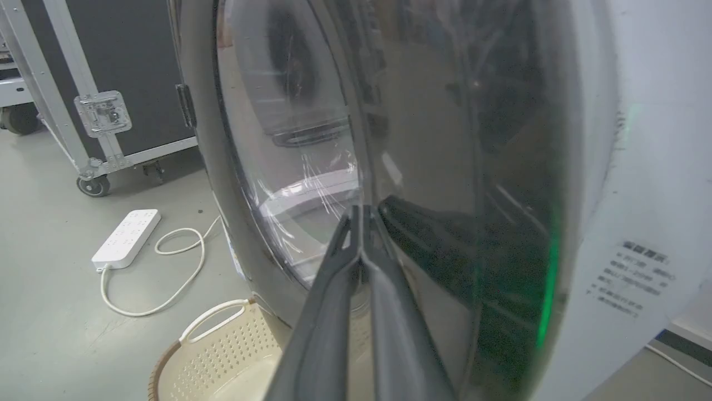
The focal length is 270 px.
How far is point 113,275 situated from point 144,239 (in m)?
0.140

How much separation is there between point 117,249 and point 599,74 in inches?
40.55

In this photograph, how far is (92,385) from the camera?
1.598ft

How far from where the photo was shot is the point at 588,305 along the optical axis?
0.558 ft

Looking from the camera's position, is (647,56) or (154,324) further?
(154,324)

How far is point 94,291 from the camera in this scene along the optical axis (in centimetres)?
66.5

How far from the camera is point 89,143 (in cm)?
82.1

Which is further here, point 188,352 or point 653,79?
point 188,352

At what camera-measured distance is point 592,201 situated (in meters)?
0.152

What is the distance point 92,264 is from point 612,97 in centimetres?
108.5

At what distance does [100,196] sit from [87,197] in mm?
57

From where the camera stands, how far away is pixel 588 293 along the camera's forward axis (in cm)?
16.8

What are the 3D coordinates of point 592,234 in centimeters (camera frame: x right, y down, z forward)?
(13.9, 2.0, 15.5)

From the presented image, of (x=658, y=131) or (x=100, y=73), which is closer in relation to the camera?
(x=658, y=131)

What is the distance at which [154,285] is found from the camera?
687 mm

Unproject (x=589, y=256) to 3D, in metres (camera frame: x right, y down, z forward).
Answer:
(0.141, 0.034, 0.160)

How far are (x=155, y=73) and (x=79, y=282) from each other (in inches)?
26.62

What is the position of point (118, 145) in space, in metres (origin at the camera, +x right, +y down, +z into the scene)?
(-0.792, -0.181, 0.881)

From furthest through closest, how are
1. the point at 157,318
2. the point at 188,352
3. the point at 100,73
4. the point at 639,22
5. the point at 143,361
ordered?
the point at 100,73
the point at 157,318
the point at 143,361
the point at 188,352
the point at 639,22

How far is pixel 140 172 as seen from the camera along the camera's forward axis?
118.1 cm

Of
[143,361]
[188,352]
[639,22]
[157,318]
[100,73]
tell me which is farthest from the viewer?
[100,73]

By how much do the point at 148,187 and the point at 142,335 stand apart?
0.719 meters

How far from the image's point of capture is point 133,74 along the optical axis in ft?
2.760
